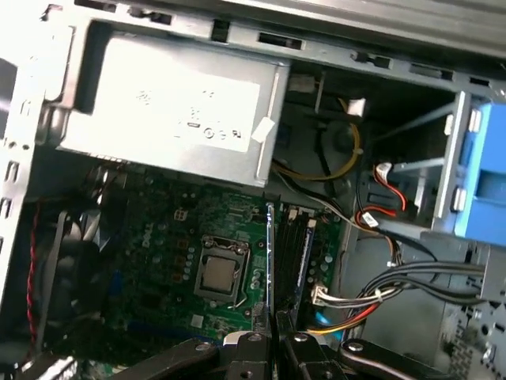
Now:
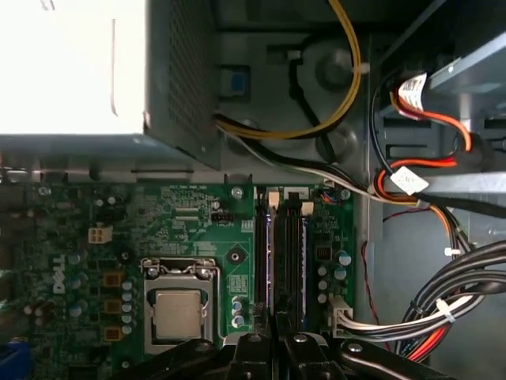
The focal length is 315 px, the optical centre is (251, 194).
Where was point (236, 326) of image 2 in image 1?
[252, 288]
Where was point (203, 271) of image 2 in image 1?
[239, 249]
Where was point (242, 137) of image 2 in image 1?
[281, 173]
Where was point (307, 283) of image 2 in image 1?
[303, 268]
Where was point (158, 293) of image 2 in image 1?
[209, 258]
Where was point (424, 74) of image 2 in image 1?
[390, 163]
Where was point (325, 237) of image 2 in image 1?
[319, 243]
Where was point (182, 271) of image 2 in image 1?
[226, 247]
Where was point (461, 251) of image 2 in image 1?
[396, 264]
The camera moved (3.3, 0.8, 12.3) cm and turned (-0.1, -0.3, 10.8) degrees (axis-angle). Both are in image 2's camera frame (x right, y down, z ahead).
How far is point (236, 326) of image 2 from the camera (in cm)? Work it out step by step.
Match in image 1: (252, 288)
Lens distortion: small
With the camera's turn undone = (252, 288) rotated by (0.1, 0.3, -10.8) degrees = (271, 285)
Disparity in y = 285 - 326 = -41 px
Pixels from centre = 285 - 194 = 91 px
Depth = (focal length * move down - pixels from centre * move ahead) / disparity = (315 * 0.8 - 91 * 12.3) / (-41) = (252 - 1119.3) / (-41) = -867.3 / (-41) = 21.2 cm
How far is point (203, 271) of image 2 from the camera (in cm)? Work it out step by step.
Match in image 1: (239, 249)
Lens distortion: small
With the camera's turn undone = (239, 249) rotated by (0.1, 0.3, -10.8) degrees = (251, 250)
Disparity in x = 251 - 203 = 48 px
Pixels from centre = 251 - 251 = 0 px
Depth = (focal length * move right - pixels from centre * move ahead) / disparity = (315 * 3.3 - 0 * 12.3) / 48 = (1039.5 - 0) / 48 = 1039.5 / 48 = 21.7 cm
